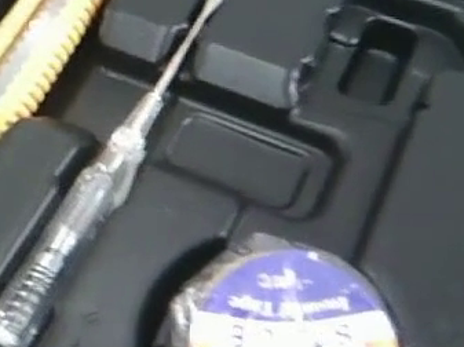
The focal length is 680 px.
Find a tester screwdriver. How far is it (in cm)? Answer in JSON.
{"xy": [17, 318], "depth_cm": 16.5}
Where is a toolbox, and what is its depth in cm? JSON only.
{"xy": [417, 125], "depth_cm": 19.9}
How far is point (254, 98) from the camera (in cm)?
21.0
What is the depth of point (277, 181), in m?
0.20
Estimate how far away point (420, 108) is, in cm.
20.5
